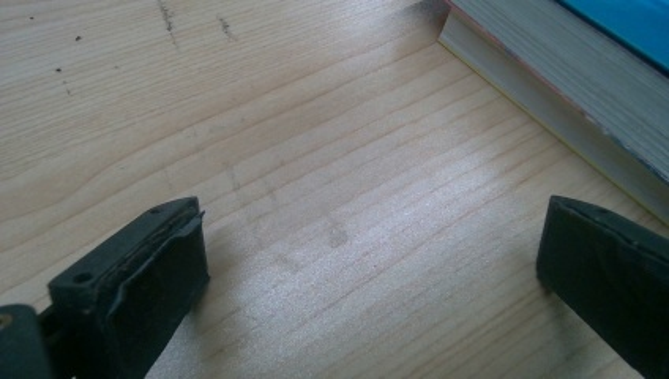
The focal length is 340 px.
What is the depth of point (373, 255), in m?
0.100
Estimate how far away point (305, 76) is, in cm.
13.0
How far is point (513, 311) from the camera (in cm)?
9.3
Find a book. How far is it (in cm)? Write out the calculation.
Location: (584, 86)
Edge pixels: (546, 126), (614, 41)
Apparent size = √((614 - 546)² + (126 - 41)²) = 109 px
Actual size ≈ 3.3 cm
Distance from the camera = focal length × actual size / apparent size = 340 × 3.3 / 109 = 10.3 cm
